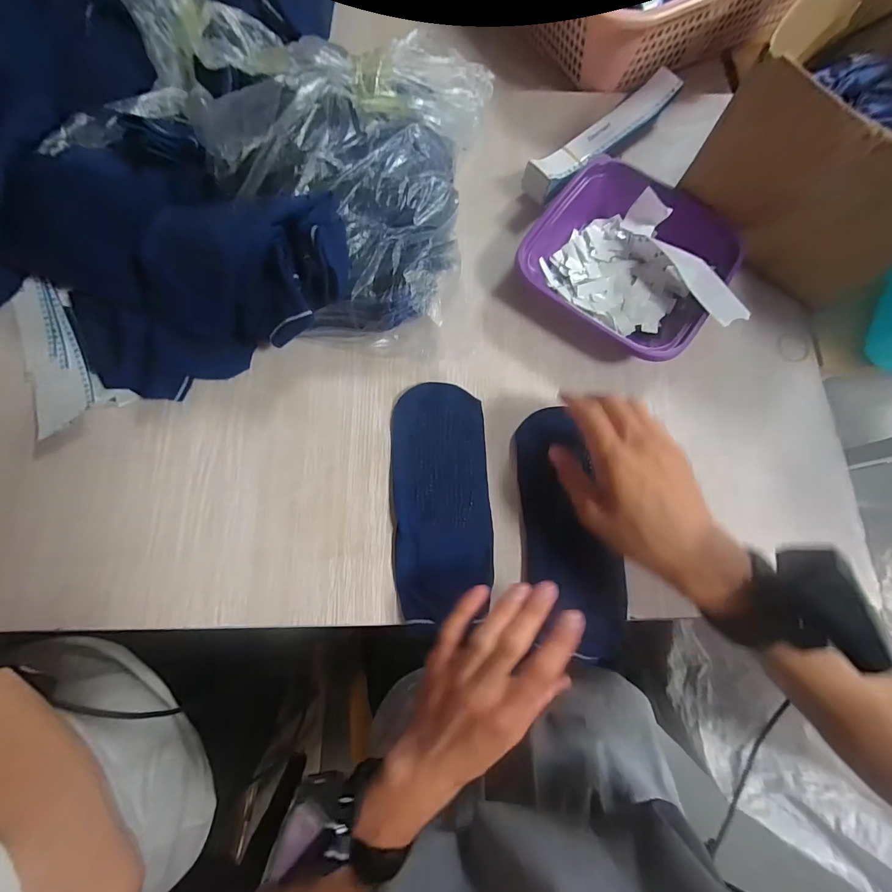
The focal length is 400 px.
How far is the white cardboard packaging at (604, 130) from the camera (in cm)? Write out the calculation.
Edges: (523, 192), (676, 75)
True span ≈ 21.5 cm
Span in the image = sqrt((676 - 523)^2 + (192 - 75)^2) = 193 px
Distance = focal length * true span / span in the image = 400 * 21.5 / 193 = 44.6 cm
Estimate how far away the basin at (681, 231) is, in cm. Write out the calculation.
Edges: (540, 215), (706, 320)
True span ≈ 19.8 cm
Span in the image = sqrt((706 - 540)^2 + (320 - 215)^2) = 196 px
Distance = focal length * true span / span in the image = 400 * 19.8 / 196 = 40.4 cm
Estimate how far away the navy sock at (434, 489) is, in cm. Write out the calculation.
Edges: (430, 382), (441, 623)
True span ≈ 21.6 cm
Span in the image = sqrt((441 - 430)^2 + (623 - 382)^2) = 241 px
Distance = focal length * true span / span in the image = 400 * 21.6 / 241 = 35.9 cm
